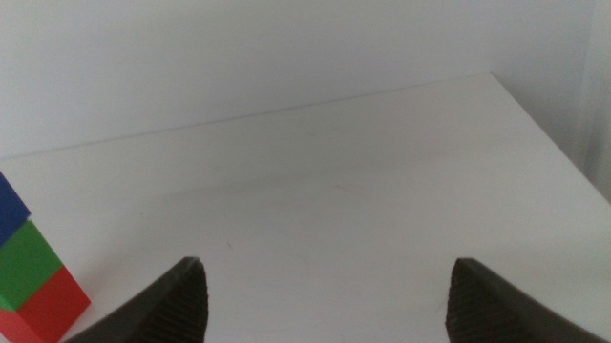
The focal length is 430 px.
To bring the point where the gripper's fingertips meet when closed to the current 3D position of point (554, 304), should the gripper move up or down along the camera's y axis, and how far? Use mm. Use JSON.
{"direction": "down", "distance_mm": 54}

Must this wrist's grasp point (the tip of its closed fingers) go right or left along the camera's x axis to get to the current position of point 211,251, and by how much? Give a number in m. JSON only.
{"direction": "left", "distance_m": 0.091}

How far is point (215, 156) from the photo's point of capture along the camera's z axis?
1.911ft

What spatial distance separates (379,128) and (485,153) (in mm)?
141

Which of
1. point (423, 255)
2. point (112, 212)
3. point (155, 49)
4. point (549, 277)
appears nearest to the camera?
point (549, 277)

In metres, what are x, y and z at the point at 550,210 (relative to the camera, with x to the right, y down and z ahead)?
(0.209, 0.030, 0.361)

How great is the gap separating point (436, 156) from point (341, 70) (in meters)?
0.228

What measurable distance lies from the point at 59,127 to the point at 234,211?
0.420 meters

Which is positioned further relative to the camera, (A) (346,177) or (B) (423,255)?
(A) (346,177)

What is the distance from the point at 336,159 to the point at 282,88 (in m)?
0.195

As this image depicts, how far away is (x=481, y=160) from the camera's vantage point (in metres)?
0.442

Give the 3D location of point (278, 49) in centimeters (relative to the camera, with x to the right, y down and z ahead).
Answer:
(-3.0, -17.9, 61.7)

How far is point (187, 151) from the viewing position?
613 millimetres

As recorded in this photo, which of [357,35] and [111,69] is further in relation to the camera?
[111,69]

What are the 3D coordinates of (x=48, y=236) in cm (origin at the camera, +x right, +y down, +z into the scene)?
(-28.9, 7.3, 49.9)

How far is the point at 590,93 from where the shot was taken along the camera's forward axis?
60.1 cm

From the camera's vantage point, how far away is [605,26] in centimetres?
54.3

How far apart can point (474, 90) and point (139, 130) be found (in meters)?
0.509

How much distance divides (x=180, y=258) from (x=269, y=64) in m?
0.333

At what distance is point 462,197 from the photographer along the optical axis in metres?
0.399

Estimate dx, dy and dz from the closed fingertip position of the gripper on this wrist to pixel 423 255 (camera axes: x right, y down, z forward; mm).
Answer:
(93, 34, 229)

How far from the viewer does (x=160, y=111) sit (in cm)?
68.1

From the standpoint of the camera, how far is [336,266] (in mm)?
359

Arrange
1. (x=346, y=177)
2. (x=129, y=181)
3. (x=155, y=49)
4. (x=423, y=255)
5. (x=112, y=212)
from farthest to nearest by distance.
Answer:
(x=155, y=49) → (x=129, y=181) → (x=112, y=212) → (x=346, y=177) → (x=423, y=255)

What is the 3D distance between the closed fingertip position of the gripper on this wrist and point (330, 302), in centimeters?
22.0

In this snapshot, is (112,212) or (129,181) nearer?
(112,212)

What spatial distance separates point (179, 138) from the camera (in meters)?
0.660
